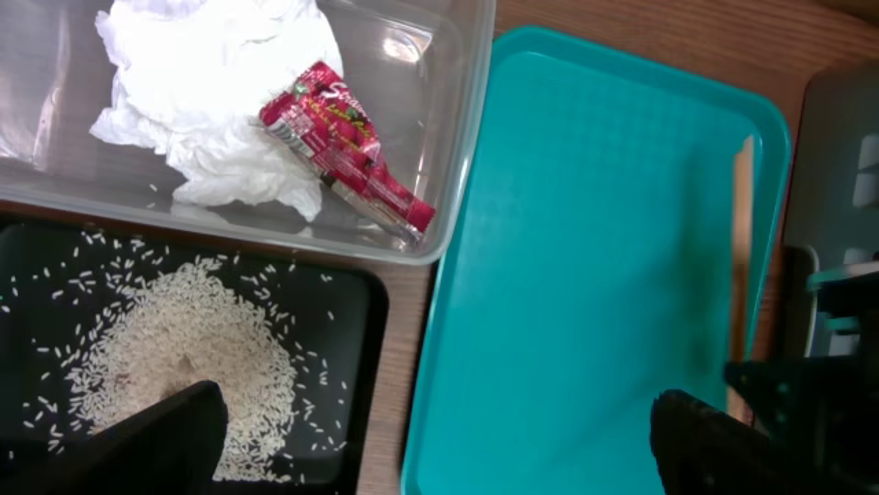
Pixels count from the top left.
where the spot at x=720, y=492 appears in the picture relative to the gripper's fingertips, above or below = below
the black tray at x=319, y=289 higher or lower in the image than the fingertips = higher
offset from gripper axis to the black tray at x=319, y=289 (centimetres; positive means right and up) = (-9, -10)
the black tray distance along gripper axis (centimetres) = 22
